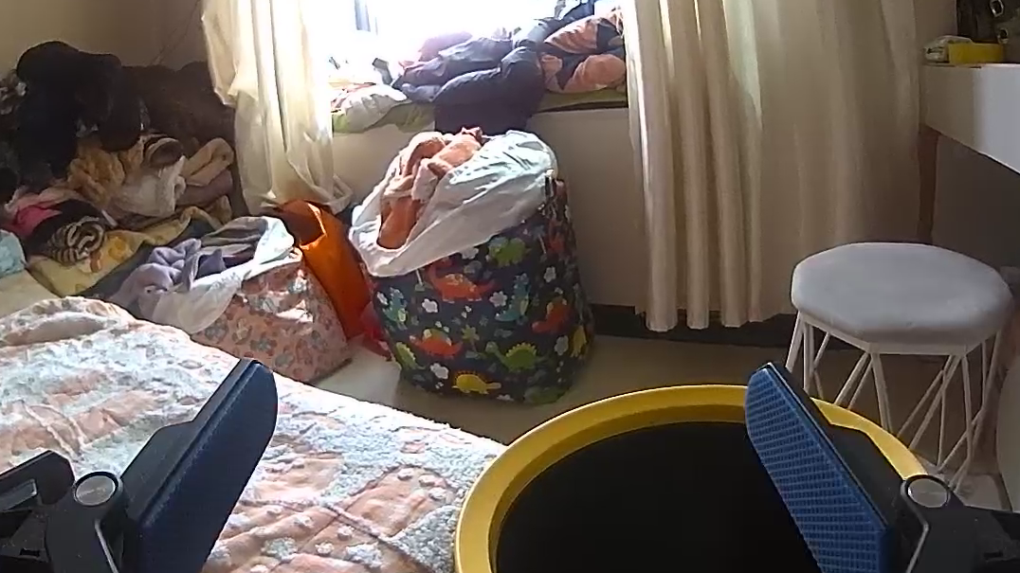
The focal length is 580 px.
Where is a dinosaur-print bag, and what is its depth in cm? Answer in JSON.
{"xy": [497, 318], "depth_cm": 123.3}
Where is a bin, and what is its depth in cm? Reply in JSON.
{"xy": [639, 506], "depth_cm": 37.0}
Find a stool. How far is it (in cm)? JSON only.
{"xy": [876, 296], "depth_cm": 65.4}
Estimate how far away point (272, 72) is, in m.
1.705
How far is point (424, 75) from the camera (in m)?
1.753
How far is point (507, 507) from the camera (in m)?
0.312
